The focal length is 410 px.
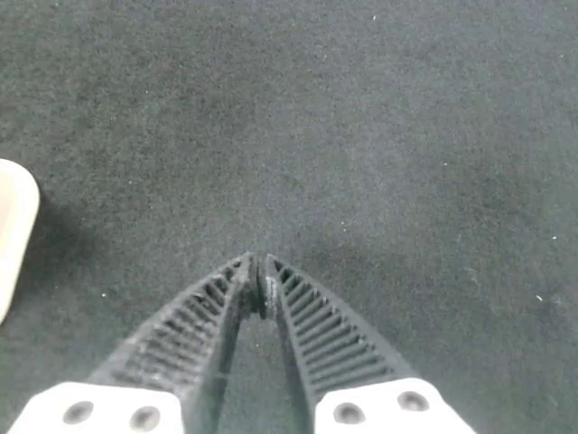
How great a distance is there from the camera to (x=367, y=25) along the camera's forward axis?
0.666 feet

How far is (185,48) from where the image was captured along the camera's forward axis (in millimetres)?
189

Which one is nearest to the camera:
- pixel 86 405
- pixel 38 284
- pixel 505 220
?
pixel 86 405

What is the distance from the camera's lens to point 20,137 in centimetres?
16.9

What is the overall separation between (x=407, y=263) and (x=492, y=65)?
0.112m

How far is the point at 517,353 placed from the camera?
0.523ft

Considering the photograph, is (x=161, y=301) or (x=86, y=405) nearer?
(x=86, y=405)

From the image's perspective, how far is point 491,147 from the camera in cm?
18.8

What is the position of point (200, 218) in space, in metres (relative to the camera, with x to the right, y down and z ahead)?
(-0.034, 0.004, 0.165)

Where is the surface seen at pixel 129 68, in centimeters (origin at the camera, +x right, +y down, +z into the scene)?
(-6.9, -6.3, 18.4)

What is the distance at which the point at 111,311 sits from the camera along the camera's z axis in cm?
15.1

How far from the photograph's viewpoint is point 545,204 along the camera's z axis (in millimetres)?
181

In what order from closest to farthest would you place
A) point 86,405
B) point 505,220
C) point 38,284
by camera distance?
point 86,405, point 38,284, point 505,220

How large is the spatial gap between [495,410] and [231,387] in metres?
0.098

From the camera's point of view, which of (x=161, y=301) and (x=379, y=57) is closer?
(x=161, y=301)

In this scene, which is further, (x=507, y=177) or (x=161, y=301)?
(x=507, y=177)

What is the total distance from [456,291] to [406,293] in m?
0.020

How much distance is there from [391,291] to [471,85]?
109 millimetres

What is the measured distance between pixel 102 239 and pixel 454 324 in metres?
0.140

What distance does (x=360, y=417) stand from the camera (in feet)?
0.246

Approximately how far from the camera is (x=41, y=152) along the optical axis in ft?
0.551

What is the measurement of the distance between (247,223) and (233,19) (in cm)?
10.2

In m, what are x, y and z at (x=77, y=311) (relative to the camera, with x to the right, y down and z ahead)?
(-0.075, 0.037, 0.150)
